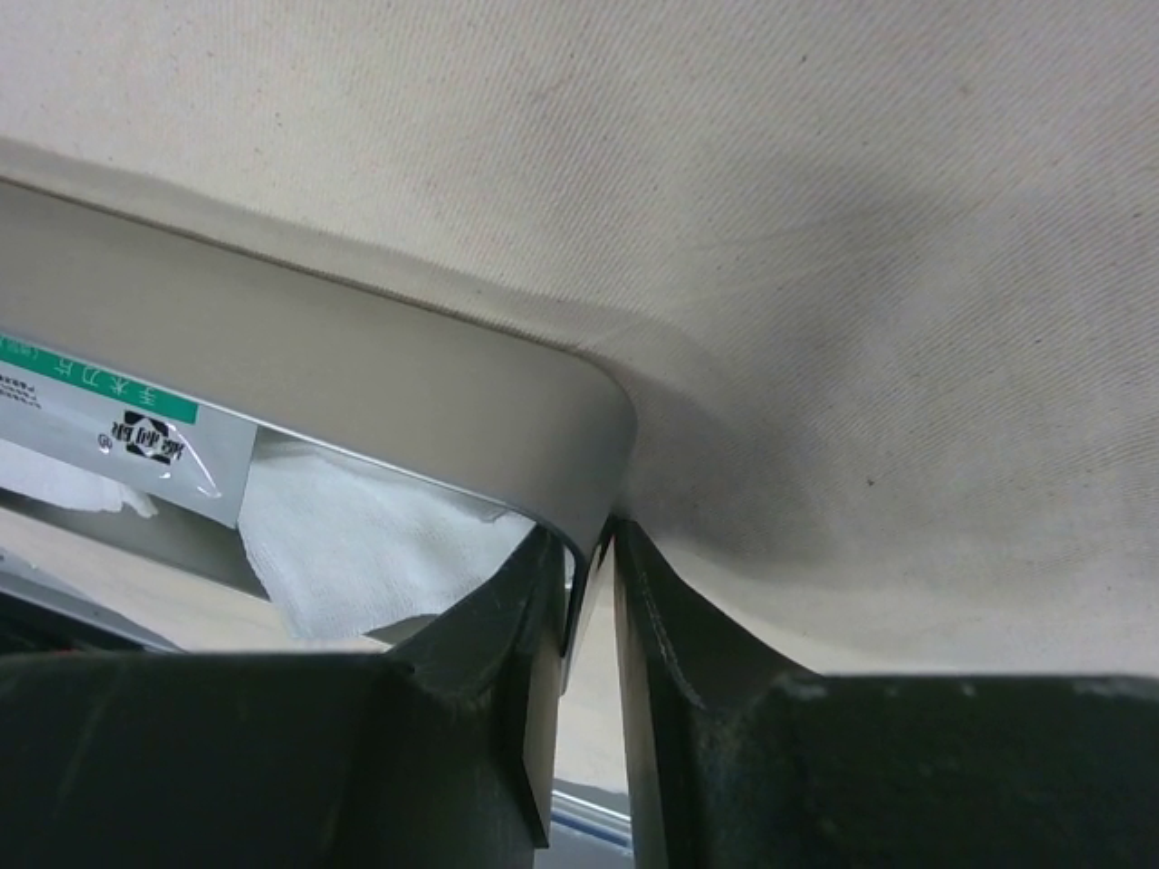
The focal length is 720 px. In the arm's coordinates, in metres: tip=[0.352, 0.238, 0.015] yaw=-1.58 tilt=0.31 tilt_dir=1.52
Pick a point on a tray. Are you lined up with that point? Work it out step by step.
Tray: at (361, 344)
Where the gripper would land: (592, 519)
Gap right in the image: about -0.032 m
Gap up in the image: about 0.052 m
Image right, in the arm's axes = (cos(yaw), sin(yaw)) = (cos(-1.58), sin(-1.58)) = (-0.009, -1.000)
Image up, in the arm's axes = (-sin(yaw), cos(yaw)) = (1.000, -0.009)
Move = gap right * image right + gap up * image up = -0.032 * (-0.009, -1.000) + 0.052 * (1.000, -0.009) = (0.052, 0.032) m
Target = tip + move = (0.352, 0.238) + (0.052, 0.032) = (0.404, 0.270) m
Length of the move = sqrt(0.052^2 + 0.032^2) = 0.061 m
Lined up (within 0.02 m)? 0.061 >= 0.02, so no
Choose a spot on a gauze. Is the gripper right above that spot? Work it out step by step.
Gauze: at (344, 544)
Where the gripper would land: (592, 519)
Gap right in the image: about -0.046 m
Gap up in the image: about 0.001 m
Image right, in the arm's axes = (cos(yaw), sin(yaw)) = (cos(-1.58), sin(-1.58)) = (-0.009, -1.000)
Image up, in the arm's axes = (-sin(yaw), cos(yaw)) = (1.000, -0.009)
Move = gap right * image right + gap up * image up = -0.046 * (-0.009, -1.000) + 0.001 * (1.000, -0.009) = (0.001, 0.046) m
Target = tip + move = (0.352, 0.238) + (0.001, 0.046) = (0.353, 0.284) m
Length of the move = sqrt(0.001^2 + 0.046^2) = 0.046 m
Lined up (within 0.02 m)? 0.046 >= 0.02, so no
